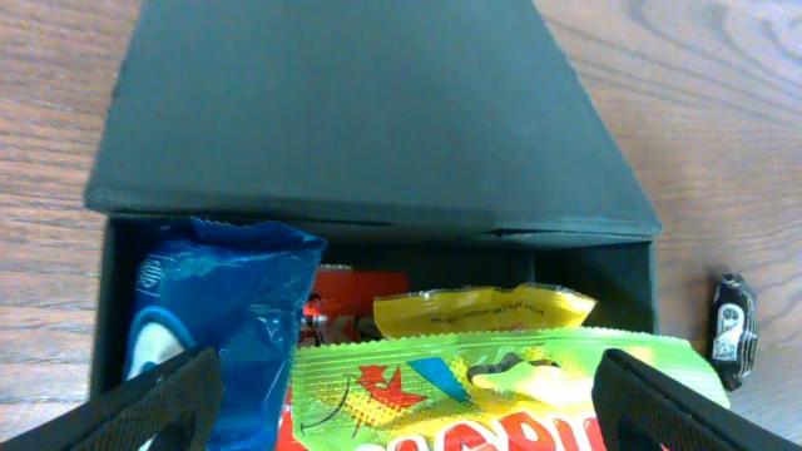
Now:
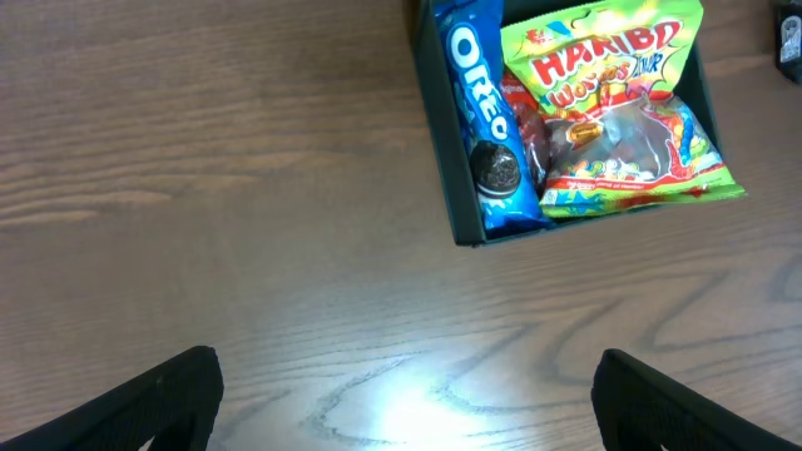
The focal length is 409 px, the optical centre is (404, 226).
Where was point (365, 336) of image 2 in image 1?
out of view
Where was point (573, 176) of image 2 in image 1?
out of view
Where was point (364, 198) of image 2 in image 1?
out of view
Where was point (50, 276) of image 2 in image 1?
out of view
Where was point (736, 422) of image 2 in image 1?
on the gripper
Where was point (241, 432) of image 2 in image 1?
out of view
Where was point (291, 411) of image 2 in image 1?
out of view
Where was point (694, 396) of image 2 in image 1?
on the gripper
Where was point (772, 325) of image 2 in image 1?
out of view
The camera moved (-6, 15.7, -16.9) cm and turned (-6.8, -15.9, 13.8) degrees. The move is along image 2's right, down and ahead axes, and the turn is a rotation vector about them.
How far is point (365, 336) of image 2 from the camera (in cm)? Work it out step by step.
Match in image 1: out of view, so can't triangulate
Depth by eye ~ 35.0 cm
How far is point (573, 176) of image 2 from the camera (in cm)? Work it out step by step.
Match in image 1: out of view, so can't triangulate
Depth by eye ~ 29.3 cm
